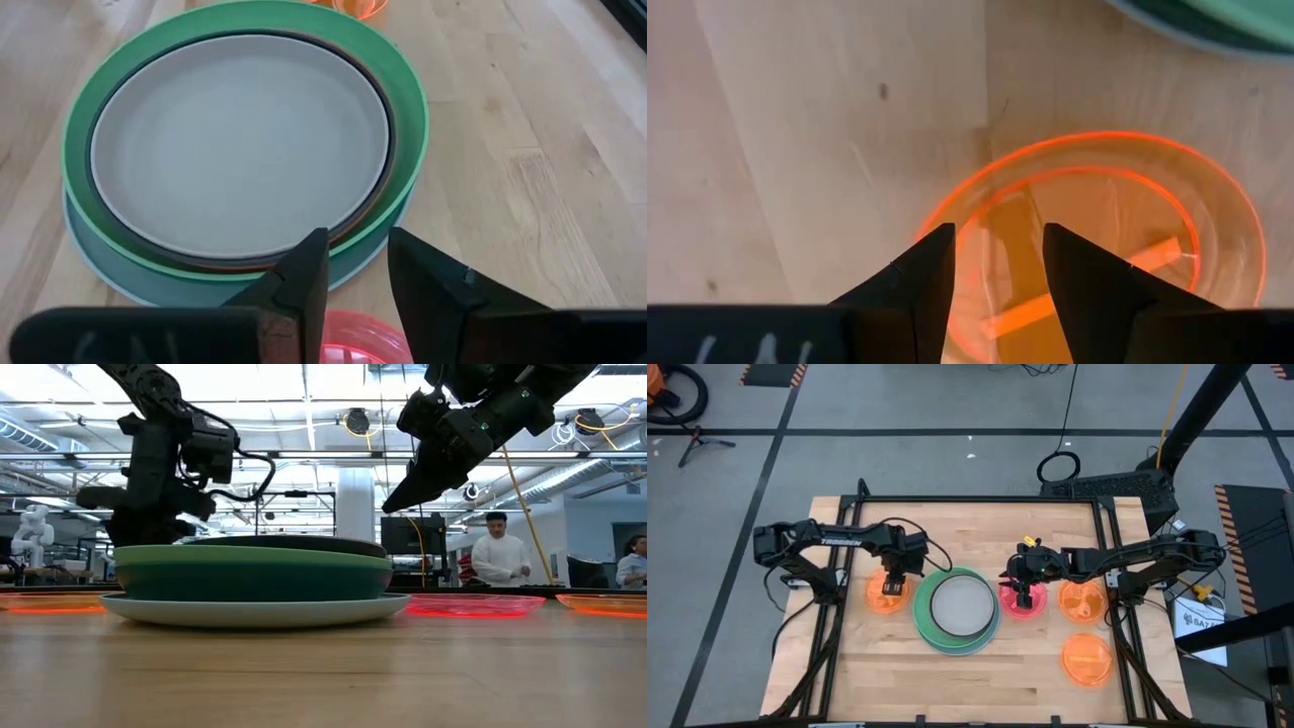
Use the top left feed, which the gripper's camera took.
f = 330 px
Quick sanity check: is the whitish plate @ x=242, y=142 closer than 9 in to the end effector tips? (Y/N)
Y.
